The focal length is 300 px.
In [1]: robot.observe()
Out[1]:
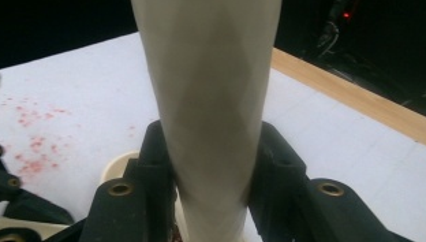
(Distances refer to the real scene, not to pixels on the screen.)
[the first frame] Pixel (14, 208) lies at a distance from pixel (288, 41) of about 1544 millimetres.
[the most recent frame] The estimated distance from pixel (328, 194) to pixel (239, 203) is 27 millimetres.
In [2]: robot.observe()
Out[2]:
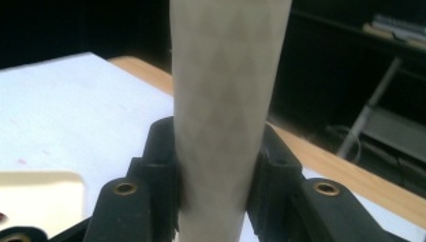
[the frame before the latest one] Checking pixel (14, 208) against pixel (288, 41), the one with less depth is pixel (14, 208).
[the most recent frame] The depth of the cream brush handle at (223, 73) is 64 millimetres.
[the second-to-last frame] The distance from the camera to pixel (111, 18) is 1069 millimetres.
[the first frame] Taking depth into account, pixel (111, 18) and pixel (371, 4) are 1330 millimetres apart.
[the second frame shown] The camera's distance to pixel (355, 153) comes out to 1503 millimetres.
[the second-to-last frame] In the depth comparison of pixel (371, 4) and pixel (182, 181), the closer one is pixel (182, 181).
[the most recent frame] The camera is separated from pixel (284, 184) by 79 millimetres.
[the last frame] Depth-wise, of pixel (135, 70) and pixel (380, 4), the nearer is pixel (135, 70).
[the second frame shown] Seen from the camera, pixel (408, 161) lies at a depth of 1750 millimetres.
